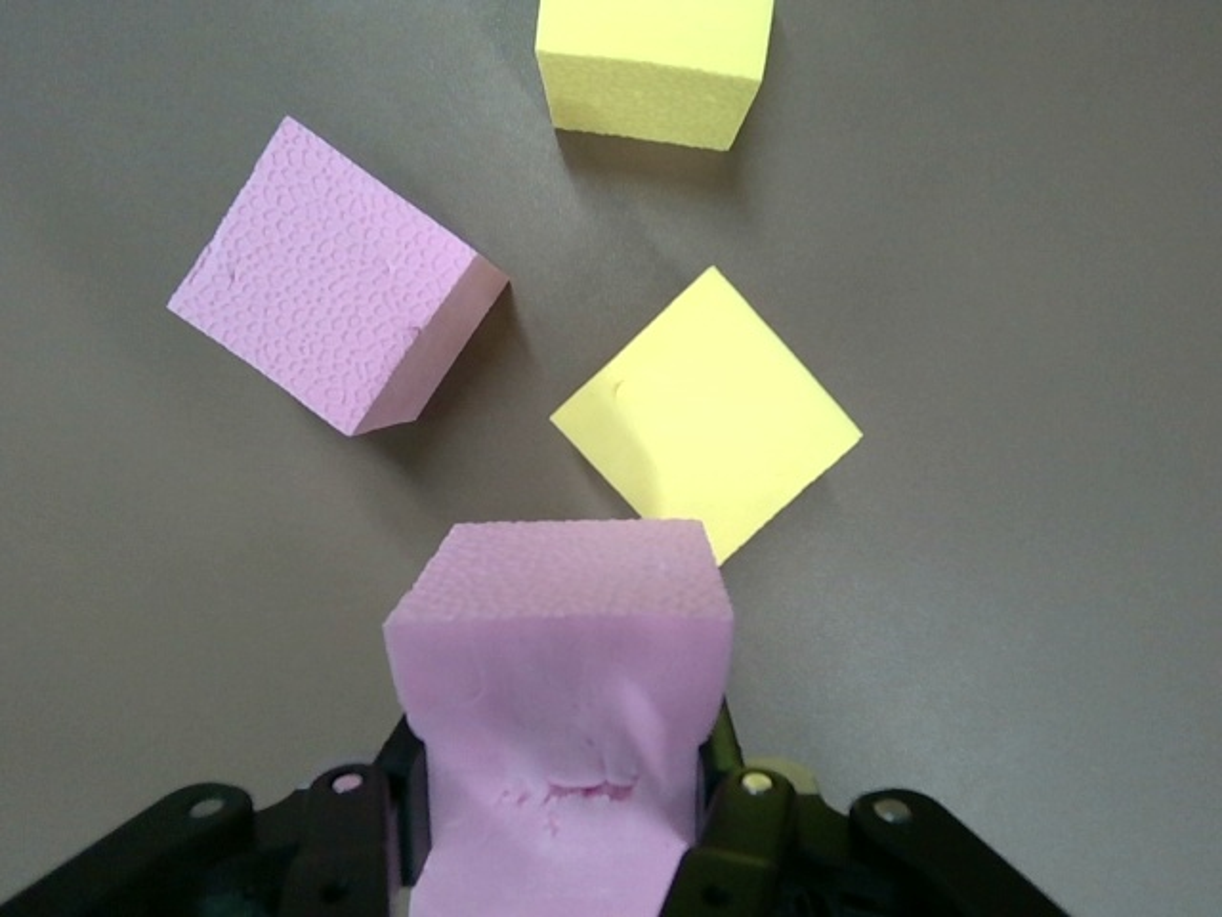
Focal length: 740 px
1. Which way does the pink block located at [350, 297] travel if it's shoved inward, toward the photo's middle, left or right?
right
2. Which has fewer pixel columns between it and the image's right edge: the yellow block located at [707, 421] or the pink block located at [350, 297]?
the yellow block
